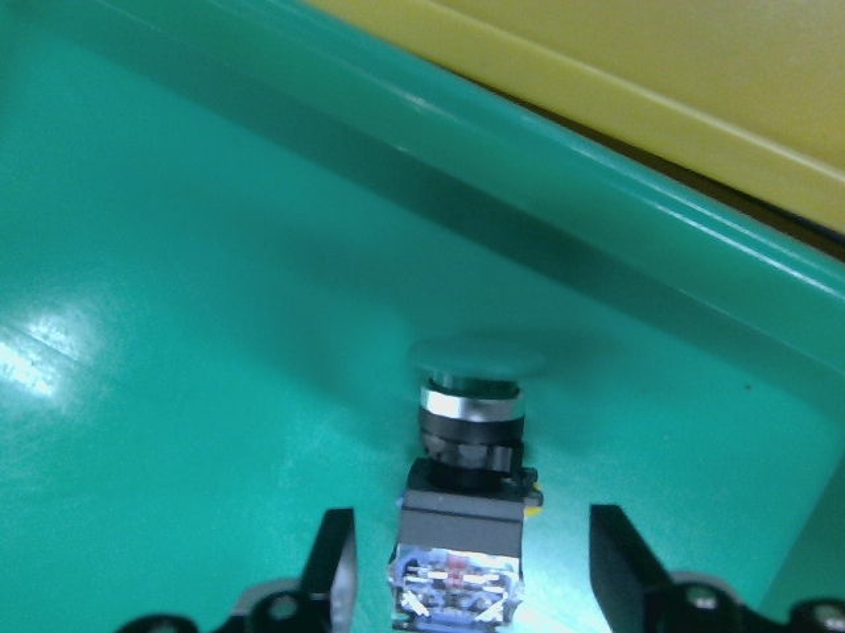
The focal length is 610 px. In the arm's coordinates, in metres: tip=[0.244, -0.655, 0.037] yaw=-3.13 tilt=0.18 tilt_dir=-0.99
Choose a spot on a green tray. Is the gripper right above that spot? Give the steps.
Green tray: pixel (159, 264)
Going straight down, the gripper lands at: (470, 530)
Offset right in the picture ≈ -0.099 m
Offset up in the picture ≈ 0.078 m
Picture right, in the arm's axes = (cos(yaw), sin(yaw)) = (cos(-3.13), sin(-3.13)) = (-1.000, -0.012)
Picture up, in the arm's axes = (-sin(yaw), cos(yaw)) = (0.012, -1.000)
Move = offset right × picture right + offset up × picture up = -0.099 × (-1.000, -0.012) + 0.078 × (0.012, -1.000) = (0.100, -0.077) m
New position = tip + move = (0.244, -0.655) + (0.100, -0.077) = (0.344, -0.732) m
Distance to move = √(0.100² + (-0.077)²) = 0.126 m
Lined up (within 0.02 m)? 0.126 ≥ 0.02, so no
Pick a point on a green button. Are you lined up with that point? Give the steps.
Green button: pixel (469, 410)
Going straight down, the gripper lands at: (470, 530)
Offset right in the picture ≈ 0.000 m
Offset up in the picture ≈ 0.033 m
Picture right, in the arm's axes = (cos(yaw), sin(yaw)) = (cos(-3.13), sin(-3.13)) = (-1.000, -0.012)
Picture up, in the arm's axes = (-sin(yaw), cos(yaw)) = (0.012, -1.000)
Move = offset right × picture right + offset up × picture up = 0.000 × (-1.000, -0.012) + 0.033 × (0.012, -1.000) = (0.000, -0.033) m
New position = tip + move = (0.244, -0.655) + (0.000, -0.033) = (0.244, -0.688) m
Distance to move = √(0.000² + (-0.033)²) = 0.033 m
Lined up (within 0.02 m)? 0.033 ≥ 0.02, so no
